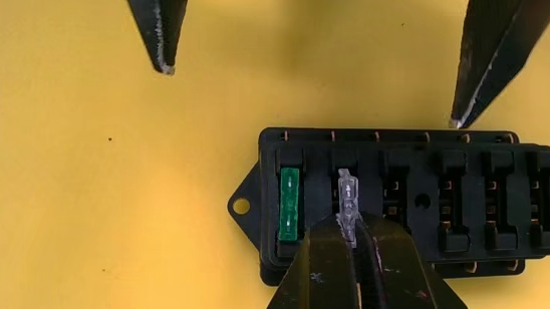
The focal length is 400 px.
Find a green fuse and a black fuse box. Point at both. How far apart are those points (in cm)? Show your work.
Green fuse: at (291, 205), depth ≈ 10.7 cm
Black fuse box: at (466, 203), depth ≈ 11.7 cm
Gap across the image ≈ 5.1 cm
Depth gap = 11.7 - 10.7 = 1.0 cm
Distance = sqrt(gap across the image^2 + depth gap^2) = sqrt(5.1^2 + 1.0^2) = 5.2 cm
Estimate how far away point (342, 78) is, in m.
0.140
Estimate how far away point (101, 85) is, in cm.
12.7
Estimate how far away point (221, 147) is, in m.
0.131
